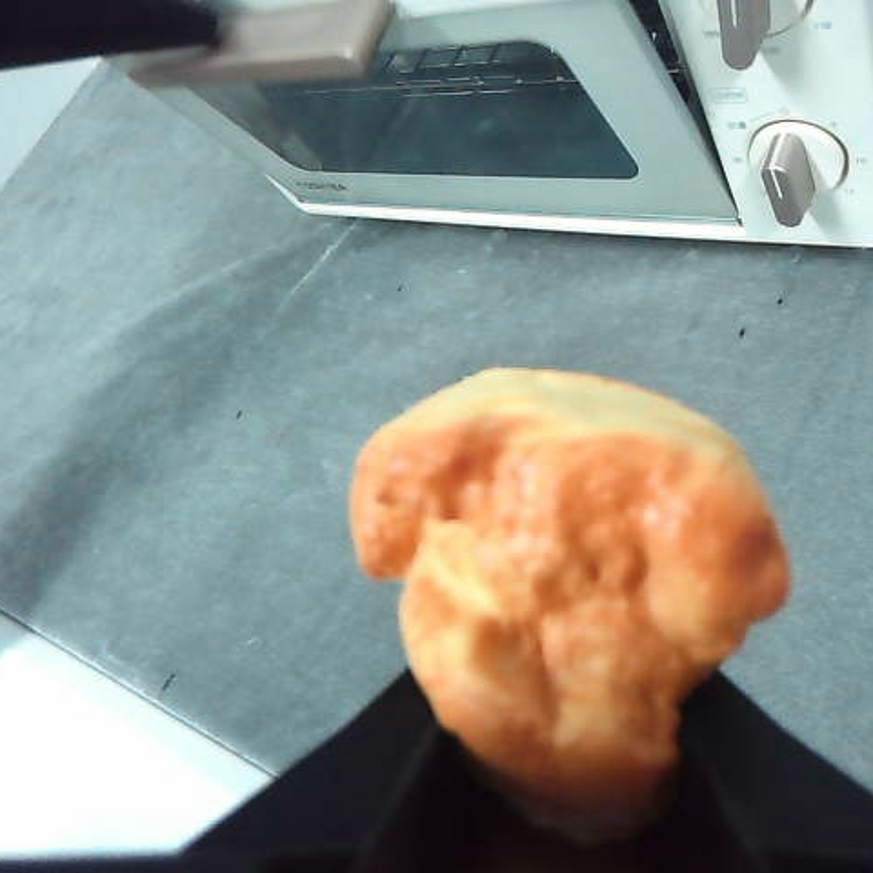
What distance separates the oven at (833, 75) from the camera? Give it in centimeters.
The depth is 26.7 centimeters.
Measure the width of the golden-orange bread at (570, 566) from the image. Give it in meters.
Looks like 0.041 meters.
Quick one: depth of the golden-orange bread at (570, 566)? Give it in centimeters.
Estimated at 8.0 centimeters.
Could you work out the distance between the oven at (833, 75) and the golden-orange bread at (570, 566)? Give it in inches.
Straight line: 9.6 inches.
